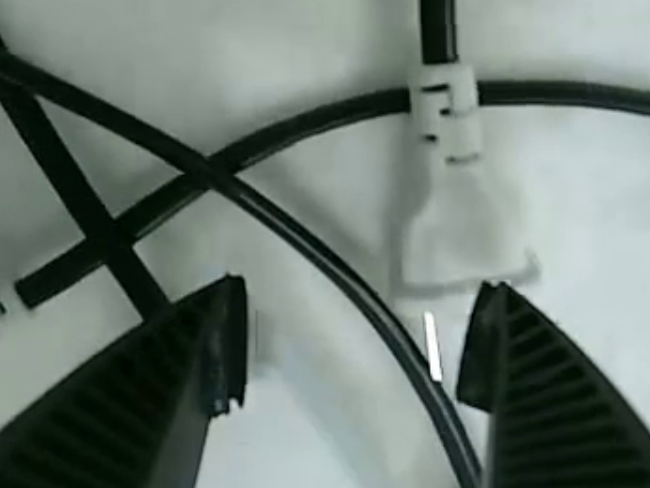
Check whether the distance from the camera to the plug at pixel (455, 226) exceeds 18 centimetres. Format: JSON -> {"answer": false}
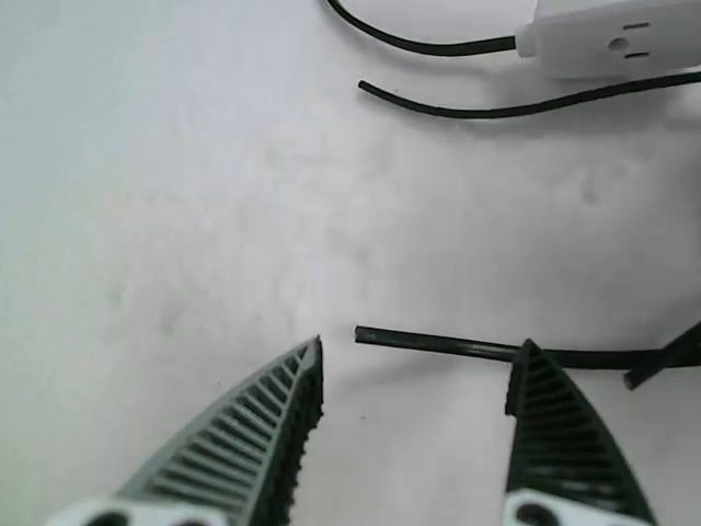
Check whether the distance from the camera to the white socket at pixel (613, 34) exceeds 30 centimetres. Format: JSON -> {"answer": false}
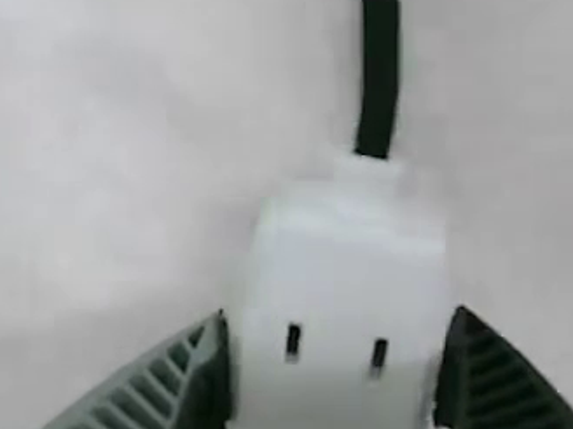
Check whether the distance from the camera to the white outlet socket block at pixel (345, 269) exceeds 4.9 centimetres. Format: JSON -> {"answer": true}
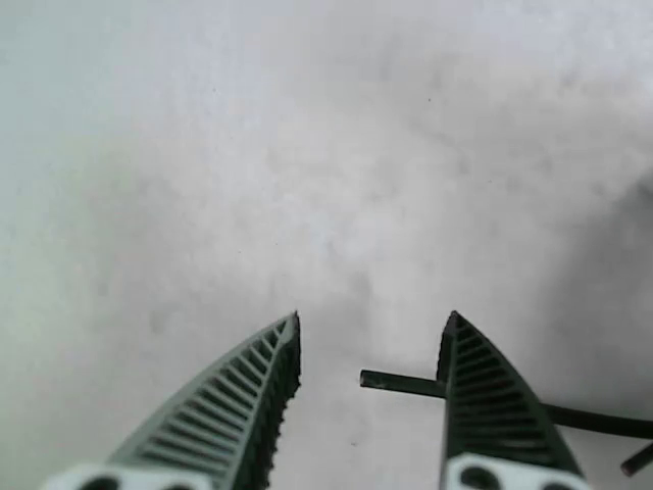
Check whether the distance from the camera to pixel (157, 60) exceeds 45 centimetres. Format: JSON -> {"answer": false}
